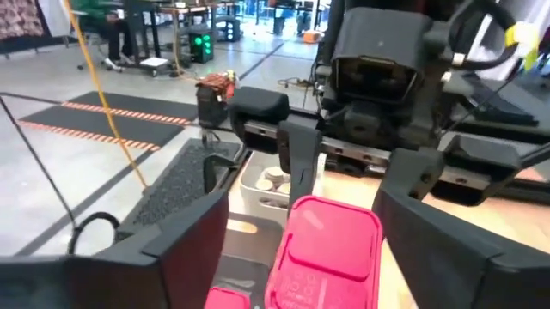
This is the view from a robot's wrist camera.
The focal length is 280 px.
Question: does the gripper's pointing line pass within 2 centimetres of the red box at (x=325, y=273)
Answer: No

